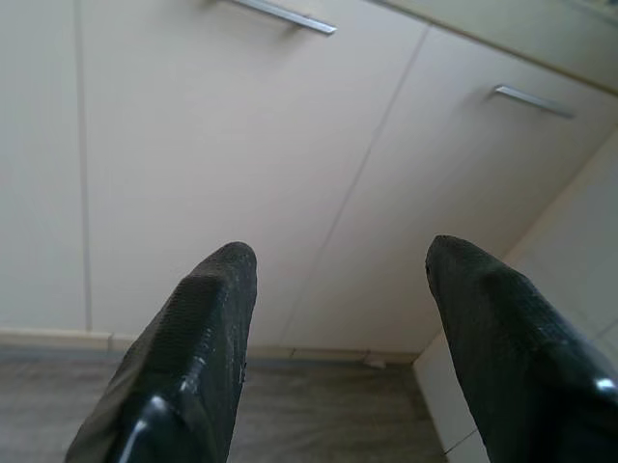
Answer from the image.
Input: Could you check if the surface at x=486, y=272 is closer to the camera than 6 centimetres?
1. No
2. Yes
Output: 1
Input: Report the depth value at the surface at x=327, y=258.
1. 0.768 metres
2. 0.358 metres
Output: 1
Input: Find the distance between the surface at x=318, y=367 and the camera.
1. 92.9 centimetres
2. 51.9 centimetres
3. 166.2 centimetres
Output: 1
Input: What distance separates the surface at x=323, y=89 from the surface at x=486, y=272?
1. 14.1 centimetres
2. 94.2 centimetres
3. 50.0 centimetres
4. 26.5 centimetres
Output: 3
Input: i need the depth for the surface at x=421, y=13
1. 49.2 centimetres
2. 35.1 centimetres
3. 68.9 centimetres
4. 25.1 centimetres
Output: 1
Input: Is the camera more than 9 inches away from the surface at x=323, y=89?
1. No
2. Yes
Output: 2
